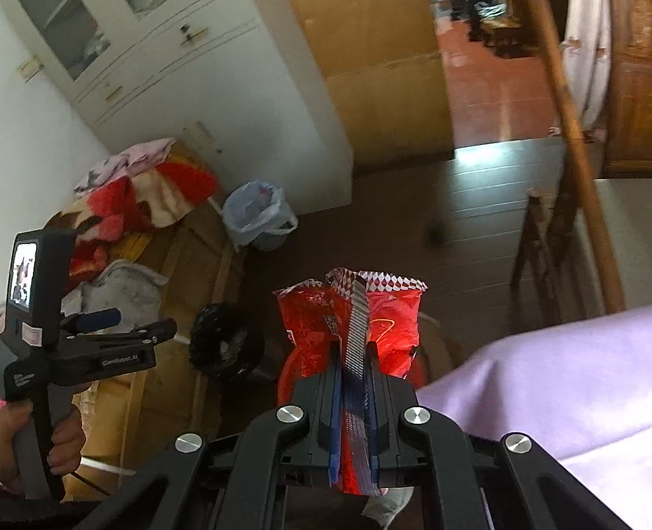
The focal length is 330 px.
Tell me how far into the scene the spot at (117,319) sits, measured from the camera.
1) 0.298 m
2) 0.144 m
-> 1) 0.298 m
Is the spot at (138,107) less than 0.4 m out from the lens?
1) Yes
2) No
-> 2) No
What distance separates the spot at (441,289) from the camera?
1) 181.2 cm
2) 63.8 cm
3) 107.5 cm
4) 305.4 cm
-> 3) 107.5 cm
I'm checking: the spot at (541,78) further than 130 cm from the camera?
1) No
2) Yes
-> 2) Yes
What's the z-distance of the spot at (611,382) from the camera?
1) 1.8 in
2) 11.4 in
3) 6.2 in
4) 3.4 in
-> 3) 6.2 in
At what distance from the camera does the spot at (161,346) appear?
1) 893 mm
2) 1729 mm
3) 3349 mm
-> 1) 893 mm
